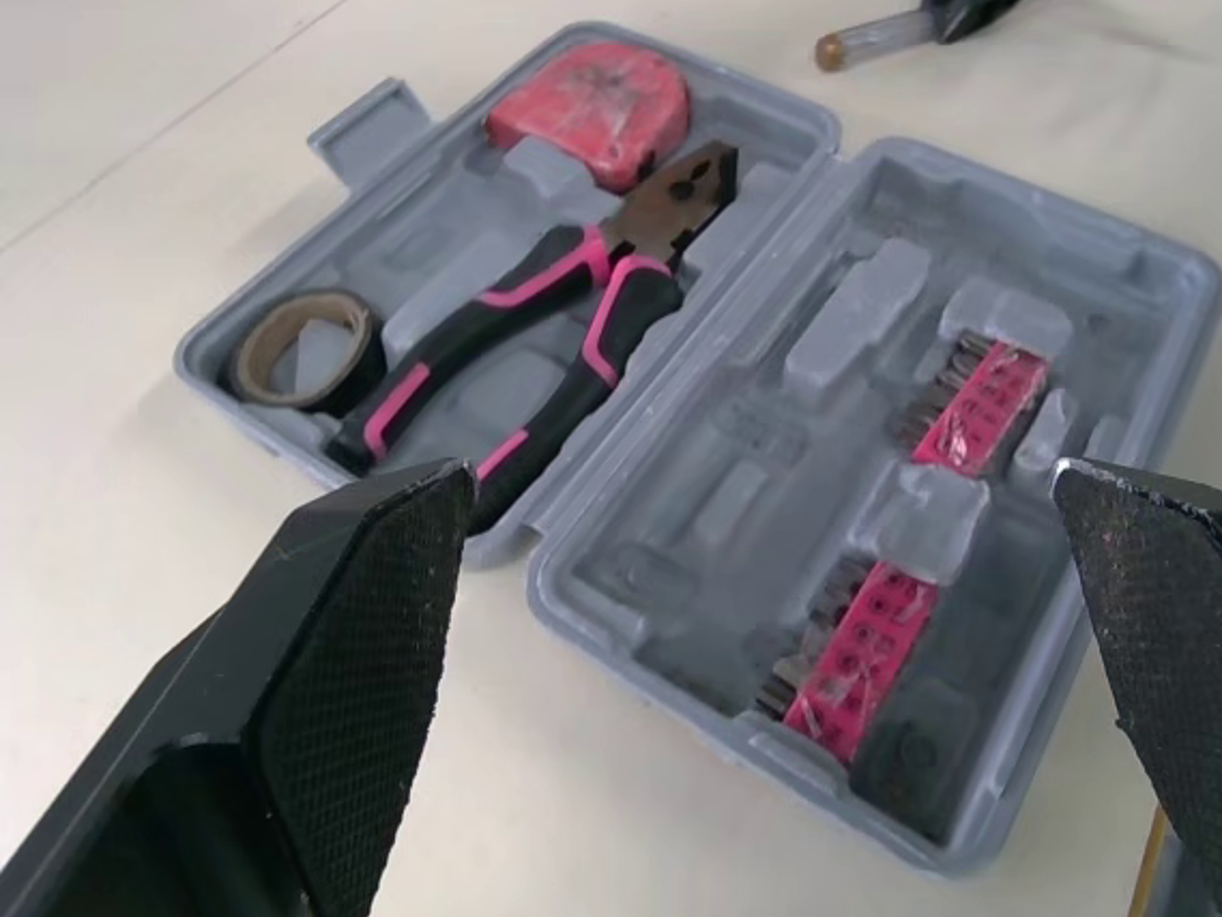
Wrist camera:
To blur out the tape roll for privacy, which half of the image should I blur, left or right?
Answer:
Left
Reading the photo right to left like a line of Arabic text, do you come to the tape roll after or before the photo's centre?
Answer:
After
